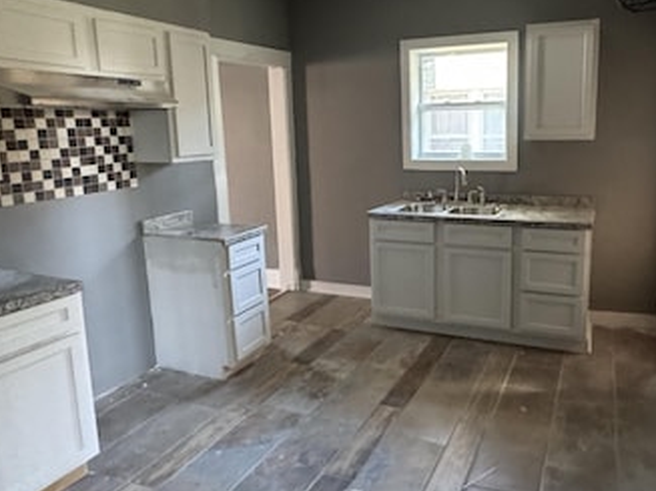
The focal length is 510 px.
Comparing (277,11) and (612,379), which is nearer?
(612,379)

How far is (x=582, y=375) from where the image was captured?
9.49 feet

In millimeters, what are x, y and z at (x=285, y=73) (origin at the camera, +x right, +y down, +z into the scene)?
(-327, -1502, 4394)

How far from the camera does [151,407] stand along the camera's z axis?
3010 millimetres

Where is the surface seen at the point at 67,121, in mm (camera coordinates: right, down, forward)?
(-1279, -643, 2759)

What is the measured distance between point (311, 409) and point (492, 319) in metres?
1.38

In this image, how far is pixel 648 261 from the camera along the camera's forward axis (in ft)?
11.1

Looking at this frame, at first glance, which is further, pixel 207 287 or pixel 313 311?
pixel 313 311

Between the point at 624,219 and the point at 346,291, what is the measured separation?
2.41 meters

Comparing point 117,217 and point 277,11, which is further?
point 277,11

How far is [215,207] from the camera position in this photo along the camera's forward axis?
12.0ft

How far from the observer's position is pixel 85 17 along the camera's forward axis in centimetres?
262

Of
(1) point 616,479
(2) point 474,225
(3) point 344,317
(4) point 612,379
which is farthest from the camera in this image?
(3) point 344,317

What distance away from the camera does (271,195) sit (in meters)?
4.98

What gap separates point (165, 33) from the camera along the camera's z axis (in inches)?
119

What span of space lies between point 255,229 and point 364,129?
1.53 meters

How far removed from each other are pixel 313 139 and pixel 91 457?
2.90 meters

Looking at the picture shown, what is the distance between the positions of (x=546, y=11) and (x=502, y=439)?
9.48 feet

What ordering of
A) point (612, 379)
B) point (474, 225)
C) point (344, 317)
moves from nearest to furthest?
point (612, 379) → point (474, 225) → point (344, 317)

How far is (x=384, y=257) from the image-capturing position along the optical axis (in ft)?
12.3

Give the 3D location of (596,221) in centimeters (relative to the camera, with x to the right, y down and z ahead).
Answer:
(200, -18, 351)

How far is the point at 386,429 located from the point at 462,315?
1.21 m

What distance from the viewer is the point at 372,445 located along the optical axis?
8.09 ft
